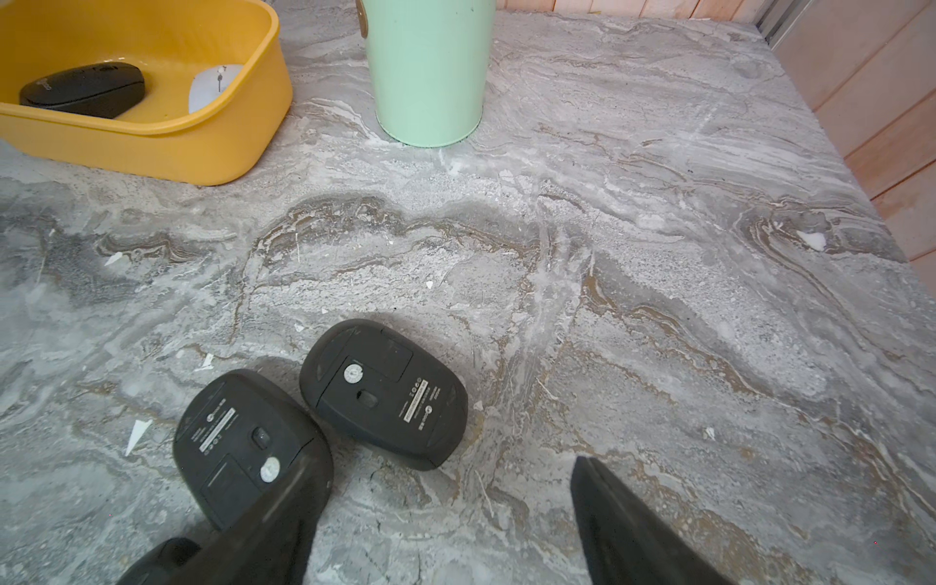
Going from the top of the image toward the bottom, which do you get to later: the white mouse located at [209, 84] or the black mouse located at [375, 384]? The black mouse
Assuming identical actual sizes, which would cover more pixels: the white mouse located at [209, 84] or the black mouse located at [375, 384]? The black mouse
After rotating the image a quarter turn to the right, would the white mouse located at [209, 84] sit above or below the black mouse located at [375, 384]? Above
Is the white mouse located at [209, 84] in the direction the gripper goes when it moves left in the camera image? Yes
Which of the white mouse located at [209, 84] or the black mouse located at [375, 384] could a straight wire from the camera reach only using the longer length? The white mouse
